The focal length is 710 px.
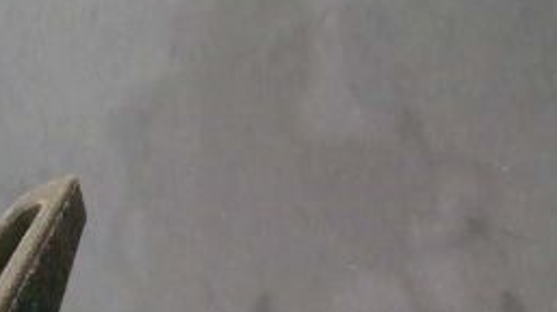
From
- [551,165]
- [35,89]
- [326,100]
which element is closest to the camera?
[551,165]

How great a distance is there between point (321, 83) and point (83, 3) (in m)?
0.12

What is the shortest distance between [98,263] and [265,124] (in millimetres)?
96

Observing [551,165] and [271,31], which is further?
[271,31]

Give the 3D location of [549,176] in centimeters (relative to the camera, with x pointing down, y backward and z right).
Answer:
(0.9, -28.7, 11.2)

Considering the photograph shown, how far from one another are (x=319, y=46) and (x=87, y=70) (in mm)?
107

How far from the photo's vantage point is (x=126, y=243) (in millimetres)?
311

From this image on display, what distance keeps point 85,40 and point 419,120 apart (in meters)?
0.16

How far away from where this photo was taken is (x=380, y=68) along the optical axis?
1.008 ft

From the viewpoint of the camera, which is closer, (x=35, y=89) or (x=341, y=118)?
(x=341, y=118)

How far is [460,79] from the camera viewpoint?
0.988ft

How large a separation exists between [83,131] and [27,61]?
0.146 ft

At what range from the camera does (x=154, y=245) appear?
0.31 metres

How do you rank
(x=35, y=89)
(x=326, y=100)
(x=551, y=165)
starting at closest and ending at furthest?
(x=551, y=165)
(x=326, y=100)
(x=35, y=89)

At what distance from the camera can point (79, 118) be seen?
12.80 inches

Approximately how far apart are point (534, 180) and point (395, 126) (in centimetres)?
6.1

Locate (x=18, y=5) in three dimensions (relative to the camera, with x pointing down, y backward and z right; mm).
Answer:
(-70, -341, -122)

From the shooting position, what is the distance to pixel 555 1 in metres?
0.30

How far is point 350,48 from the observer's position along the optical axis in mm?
311

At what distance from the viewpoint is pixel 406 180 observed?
0.973 feet

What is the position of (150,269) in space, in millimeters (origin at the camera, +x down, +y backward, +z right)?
(50, -307, -56)

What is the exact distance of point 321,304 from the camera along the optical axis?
0.959 ft
